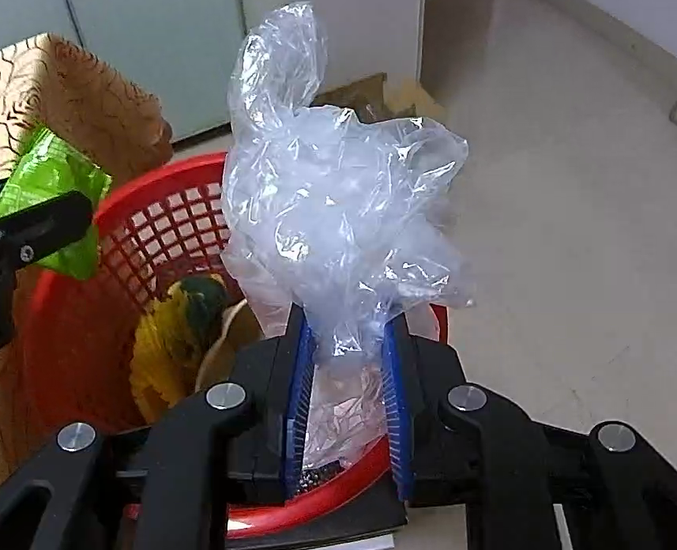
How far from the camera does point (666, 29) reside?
1.298m

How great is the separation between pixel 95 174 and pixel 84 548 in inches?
6.01

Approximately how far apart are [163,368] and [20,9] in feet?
3.053

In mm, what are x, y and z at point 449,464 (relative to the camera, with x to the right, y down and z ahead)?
(17, 30, 71)

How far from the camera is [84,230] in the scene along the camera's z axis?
0.158m

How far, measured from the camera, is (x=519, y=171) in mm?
1169

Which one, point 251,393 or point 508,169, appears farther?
point 508,169

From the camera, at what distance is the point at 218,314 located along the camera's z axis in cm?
30.6

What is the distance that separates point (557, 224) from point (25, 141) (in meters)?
1.075

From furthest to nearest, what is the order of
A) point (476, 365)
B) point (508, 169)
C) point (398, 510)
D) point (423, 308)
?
1. point (508, 169)
2. point (476, 365)
3. point (398, 510)
4. point (423, 308)

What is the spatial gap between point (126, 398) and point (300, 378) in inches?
8.73

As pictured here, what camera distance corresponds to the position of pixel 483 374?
0.885m

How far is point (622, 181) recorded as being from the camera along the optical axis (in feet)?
3.710

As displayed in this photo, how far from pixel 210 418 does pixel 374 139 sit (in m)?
0.081

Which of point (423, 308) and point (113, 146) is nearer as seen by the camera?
point (423, 308)

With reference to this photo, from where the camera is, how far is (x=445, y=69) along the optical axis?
4.686 ft

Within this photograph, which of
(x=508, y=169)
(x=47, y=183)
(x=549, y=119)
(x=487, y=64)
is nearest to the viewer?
(x=47, y=183)

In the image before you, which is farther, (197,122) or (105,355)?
(197,122)

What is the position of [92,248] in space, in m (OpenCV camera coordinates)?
(-0.094, -0.007, 0.171)

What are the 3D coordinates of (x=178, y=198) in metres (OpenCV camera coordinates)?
(-0.096, -0.043, 0.277)

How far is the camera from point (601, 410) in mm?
816

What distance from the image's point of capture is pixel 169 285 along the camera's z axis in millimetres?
309

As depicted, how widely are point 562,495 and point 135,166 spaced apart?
614 millimetres
